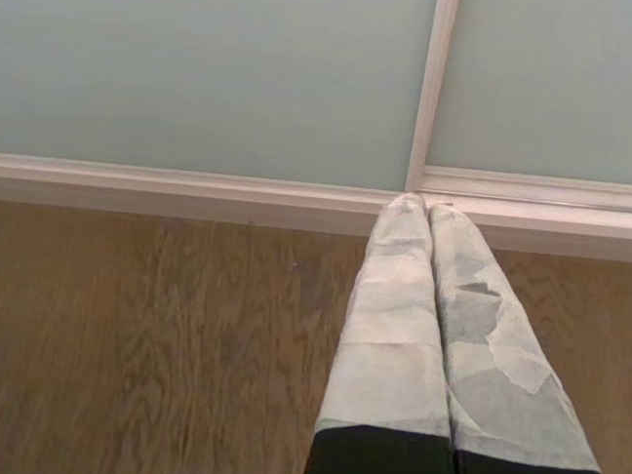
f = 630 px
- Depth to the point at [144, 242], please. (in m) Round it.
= 0.78
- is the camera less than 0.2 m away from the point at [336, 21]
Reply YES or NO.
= NO
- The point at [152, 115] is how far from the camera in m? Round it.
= 0.65
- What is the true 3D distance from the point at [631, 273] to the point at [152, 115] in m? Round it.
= 0.59
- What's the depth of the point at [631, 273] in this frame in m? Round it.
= 0.75
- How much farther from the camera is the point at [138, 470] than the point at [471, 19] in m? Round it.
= 0.18
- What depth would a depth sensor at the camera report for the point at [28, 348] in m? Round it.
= 0.72
